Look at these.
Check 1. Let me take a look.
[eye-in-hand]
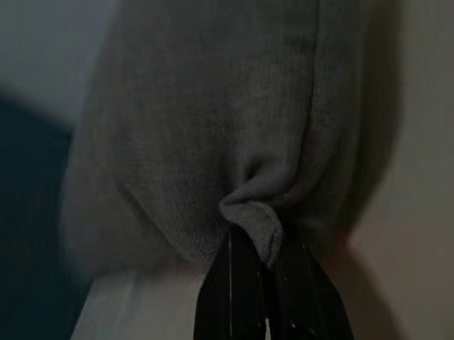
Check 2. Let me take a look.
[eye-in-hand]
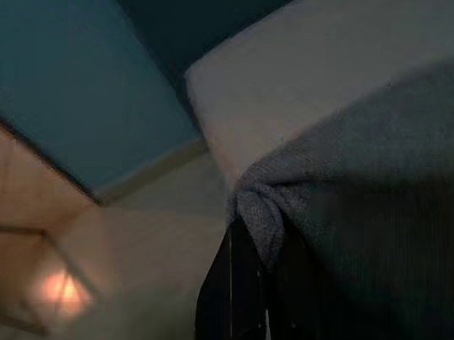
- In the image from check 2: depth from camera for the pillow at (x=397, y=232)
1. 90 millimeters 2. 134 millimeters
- 1
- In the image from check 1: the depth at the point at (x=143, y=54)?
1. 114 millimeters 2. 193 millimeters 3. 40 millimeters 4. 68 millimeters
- 1
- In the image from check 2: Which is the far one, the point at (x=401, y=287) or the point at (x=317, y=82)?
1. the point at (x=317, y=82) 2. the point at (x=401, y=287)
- 1
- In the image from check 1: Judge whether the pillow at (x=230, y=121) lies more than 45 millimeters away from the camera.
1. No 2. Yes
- 2
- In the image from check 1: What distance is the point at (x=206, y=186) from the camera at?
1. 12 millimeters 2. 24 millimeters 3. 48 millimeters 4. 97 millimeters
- 4
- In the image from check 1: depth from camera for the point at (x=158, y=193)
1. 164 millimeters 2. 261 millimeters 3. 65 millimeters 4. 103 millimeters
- 4
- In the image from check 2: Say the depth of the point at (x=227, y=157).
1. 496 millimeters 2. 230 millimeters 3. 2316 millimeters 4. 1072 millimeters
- 1
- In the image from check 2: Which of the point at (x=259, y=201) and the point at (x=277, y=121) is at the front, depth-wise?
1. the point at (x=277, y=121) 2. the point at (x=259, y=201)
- 2
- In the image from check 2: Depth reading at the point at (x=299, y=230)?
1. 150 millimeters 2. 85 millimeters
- 2
